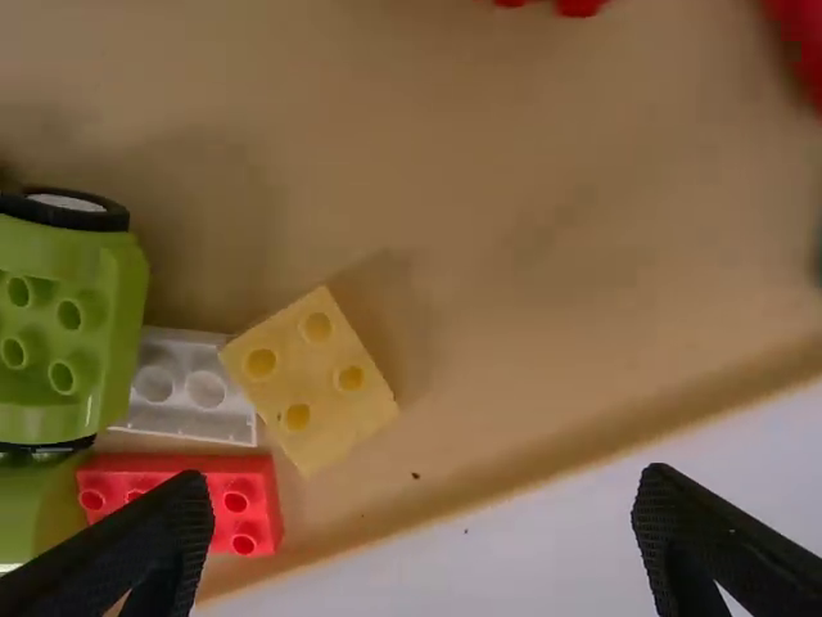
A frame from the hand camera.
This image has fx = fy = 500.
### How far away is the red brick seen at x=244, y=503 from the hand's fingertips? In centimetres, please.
9.5 centimetres

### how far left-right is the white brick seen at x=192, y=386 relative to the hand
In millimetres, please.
left: 70 millimetres

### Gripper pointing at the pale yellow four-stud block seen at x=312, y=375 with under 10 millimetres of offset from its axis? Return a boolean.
false

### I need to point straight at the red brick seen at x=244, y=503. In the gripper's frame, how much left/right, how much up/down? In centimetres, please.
left: 5.9 centimetres / down: 5.5 centimetres

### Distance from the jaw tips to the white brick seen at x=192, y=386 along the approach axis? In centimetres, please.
5.6 centimetres

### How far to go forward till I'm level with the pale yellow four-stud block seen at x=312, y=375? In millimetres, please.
41 millimetres

